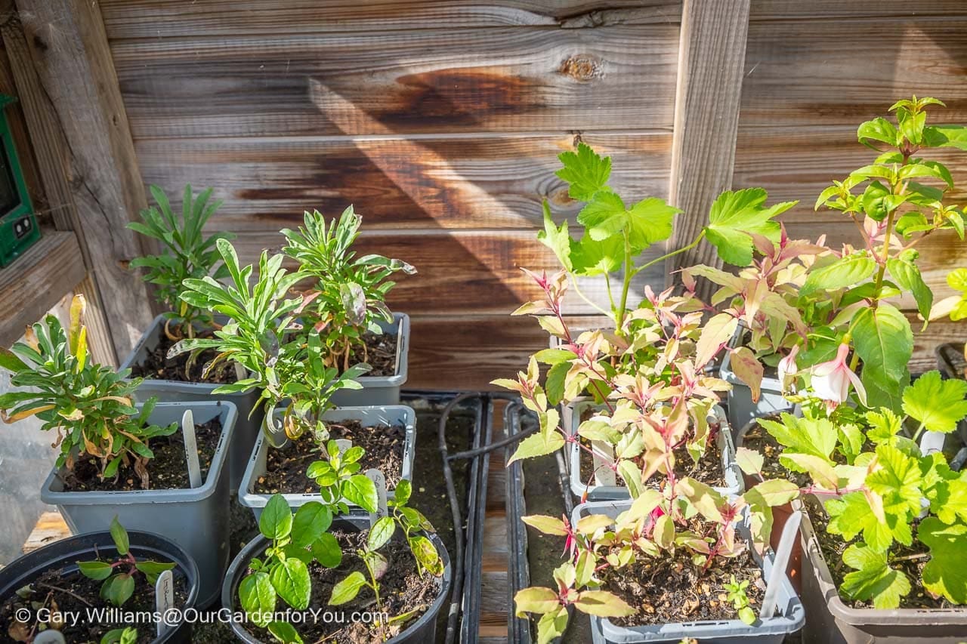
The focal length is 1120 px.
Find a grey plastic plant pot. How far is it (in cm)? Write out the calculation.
Pixel: (339, 522)
Endpoints: (225, 578), (448, 594)
Apparent span = √((448 − 225)² + (594 − 578)²) = 224 px
Real span ≈ 12.2 cm
Distance = focal length × real span ÷ apparent span = 1120 × 12.2 ÷ 224 = 61.0 cm
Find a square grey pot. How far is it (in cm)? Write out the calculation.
Pixel: (166, 505)
Endpoints: (41, 499), (228, 499)
Apparent span = 228 − 41 = 187 px
Real span ≈ 11.2 cm
Distance = focal length × real span ÷ apparent span = 1120 × 11.2 ÷ 187 = 67.1 cm
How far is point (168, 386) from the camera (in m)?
0.750
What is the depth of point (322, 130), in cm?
78.6
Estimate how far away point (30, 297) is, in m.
0.751
